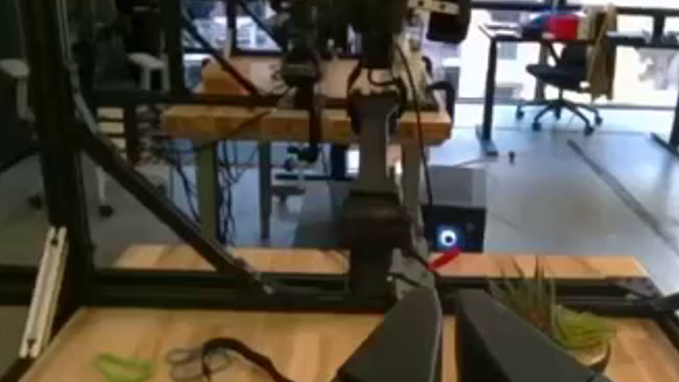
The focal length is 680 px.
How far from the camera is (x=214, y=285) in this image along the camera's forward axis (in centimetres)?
87.3

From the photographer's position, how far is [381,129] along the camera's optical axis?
85.1cm

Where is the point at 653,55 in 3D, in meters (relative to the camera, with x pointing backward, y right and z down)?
(-4.539, 2.171, -0.943)

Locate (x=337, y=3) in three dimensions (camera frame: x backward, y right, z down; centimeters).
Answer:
(-57.7, 0.0, -15.8)

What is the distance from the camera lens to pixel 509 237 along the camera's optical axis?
307.8 cm

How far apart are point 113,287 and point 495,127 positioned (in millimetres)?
4253

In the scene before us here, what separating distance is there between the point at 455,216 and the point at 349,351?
1.45 metres

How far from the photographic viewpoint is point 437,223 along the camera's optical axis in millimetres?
2177

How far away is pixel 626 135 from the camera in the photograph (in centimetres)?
484.4

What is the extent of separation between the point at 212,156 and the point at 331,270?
39.78 inches

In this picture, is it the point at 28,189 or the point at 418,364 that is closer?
the point at 418,364

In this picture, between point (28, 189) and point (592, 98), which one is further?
point (592, 98)

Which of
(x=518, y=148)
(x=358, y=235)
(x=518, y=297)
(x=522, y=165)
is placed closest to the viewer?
(x=518, y=297)

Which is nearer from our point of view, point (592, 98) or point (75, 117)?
point (75, 117)

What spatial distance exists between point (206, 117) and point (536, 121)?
3.67m

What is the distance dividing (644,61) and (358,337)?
444.4cm

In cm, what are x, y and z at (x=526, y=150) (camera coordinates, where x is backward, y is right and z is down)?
(-443.9, 124.8, -27.0)

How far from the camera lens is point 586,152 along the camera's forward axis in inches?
173.93

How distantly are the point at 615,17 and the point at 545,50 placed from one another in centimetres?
48.0

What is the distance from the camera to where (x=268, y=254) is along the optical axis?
97.7cm

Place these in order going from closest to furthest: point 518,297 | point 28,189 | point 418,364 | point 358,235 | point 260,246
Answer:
point 418,364 → point 518,297 → point 358,235 → point 260,246 → point 28,189

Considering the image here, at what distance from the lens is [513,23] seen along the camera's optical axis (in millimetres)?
4458

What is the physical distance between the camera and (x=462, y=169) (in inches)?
100.07
